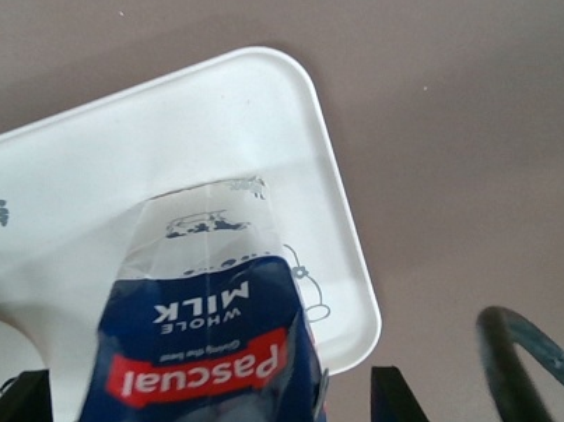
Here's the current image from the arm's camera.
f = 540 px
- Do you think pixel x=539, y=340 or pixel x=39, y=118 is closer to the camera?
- Pixel x=39, y=118
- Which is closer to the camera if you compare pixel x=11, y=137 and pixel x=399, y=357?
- Pixel x=11, y=137
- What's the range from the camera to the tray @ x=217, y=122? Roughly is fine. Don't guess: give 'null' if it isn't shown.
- 0.30 m
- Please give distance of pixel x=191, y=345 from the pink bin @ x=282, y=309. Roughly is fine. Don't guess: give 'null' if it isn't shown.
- null
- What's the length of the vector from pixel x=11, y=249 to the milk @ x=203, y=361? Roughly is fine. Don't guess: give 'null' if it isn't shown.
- 0.20 m
